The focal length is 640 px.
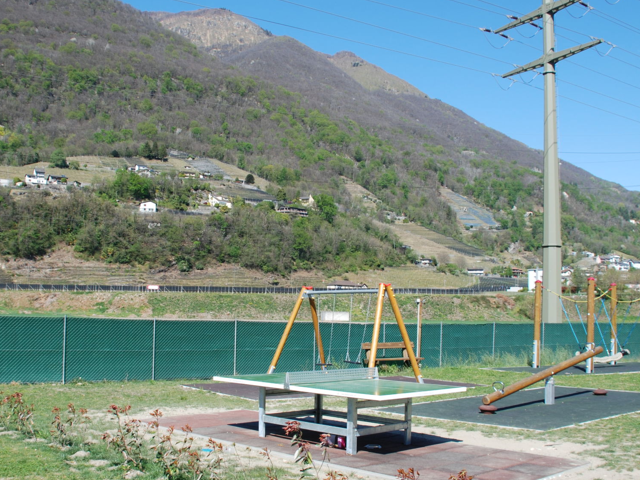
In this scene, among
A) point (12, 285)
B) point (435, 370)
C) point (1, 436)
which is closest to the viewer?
point (1, 436)

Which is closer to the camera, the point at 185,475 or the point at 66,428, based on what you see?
the point at 185,475

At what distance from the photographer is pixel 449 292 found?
6651 cm

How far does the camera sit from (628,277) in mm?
59747

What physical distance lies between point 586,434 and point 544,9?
23280mm

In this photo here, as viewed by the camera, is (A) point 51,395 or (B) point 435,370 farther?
(B) point 435,370

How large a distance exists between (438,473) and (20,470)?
4.56 metres

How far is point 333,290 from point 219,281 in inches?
2650

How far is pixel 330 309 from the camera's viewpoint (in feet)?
169

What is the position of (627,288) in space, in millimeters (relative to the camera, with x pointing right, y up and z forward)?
(26251, -4247, 55681)

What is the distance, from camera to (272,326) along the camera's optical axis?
18626 mm

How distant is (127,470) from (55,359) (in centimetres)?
921

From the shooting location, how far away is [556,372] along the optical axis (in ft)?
42.5

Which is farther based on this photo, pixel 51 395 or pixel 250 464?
pixel 51 395

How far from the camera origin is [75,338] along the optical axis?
49.7 ft

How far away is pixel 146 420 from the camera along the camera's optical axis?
10.1m

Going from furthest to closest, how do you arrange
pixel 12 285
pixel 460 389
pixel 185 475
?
pixel 12 285 → pixel 460 389 → pixel 185 475

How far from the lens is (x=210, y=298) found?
5078cm

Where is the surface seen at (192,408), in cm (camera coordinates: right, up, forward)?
(-243, -321, 1191)

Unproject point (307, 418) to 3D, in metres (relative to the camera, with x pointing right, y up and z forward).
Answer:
(-0.20, -2.78, 9.82)

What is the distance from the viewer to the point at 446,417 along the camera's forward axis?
11.7 meters

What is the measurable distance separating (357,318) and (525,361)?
46.3 feet

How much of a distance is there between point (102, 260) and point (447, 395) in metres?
67.2
